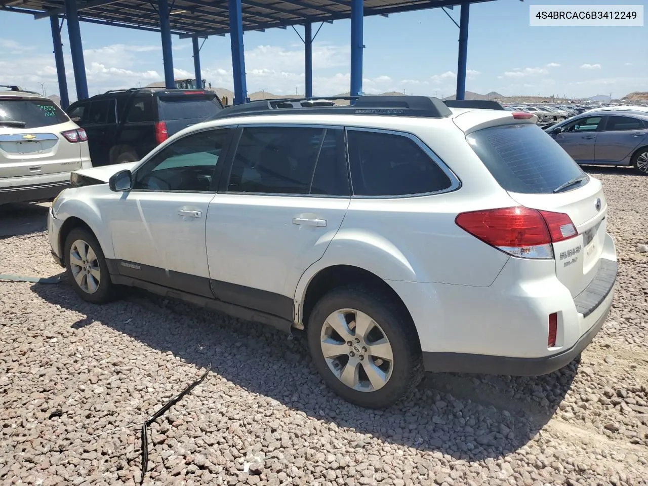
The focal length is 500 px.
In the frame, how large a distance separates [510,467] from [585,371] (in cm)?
121

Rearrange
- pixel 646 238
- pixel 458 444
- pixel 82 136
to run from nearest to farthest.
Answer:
1. pixel 458 444
2. pixel 646 238
3. pixel 82 136

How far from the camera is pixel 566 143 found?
12852 mm

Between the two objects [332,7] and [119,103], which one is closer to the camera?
[119,103]

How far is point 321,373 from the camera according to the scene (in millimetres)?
3205

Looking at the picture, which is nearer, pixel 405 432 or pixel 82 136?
pixel 405 432

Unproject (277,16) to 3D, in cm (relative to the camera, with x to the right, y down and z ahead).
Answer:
(-204, -983, 2172)

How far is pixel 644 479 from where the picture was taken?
2441 mm

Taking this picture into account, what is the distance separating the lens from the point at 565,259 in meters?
2.55

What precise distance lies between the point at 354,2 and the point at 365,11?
285 inches

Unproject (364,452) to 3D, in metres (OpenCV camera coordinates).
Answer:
(0.22, 1.13, 2.69)

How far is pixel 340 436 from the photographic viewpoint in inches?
111

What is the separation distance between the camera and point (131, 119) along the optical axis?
8.95 metres

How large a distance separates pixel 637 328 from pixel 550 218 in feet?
7.06

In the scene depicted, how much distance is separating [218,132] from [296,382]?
192 cm

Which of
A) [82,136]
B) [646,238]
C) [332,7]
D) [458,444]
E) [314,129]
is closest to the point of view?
[458,444]

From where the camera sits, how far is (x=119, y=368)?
11.7 feet

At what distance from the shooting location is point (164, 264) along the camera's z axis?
399cm

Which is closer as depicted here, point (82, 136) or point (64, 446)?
point (64, 446)

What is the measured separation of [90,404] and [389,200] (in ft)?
7.37

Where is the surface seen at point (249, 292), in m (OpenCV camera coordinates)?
(-0.51, 0.35, 3.46)

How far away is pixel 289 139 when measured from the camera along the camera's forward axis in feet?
11.0

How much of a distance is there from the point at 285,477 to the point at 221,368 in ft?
3.97
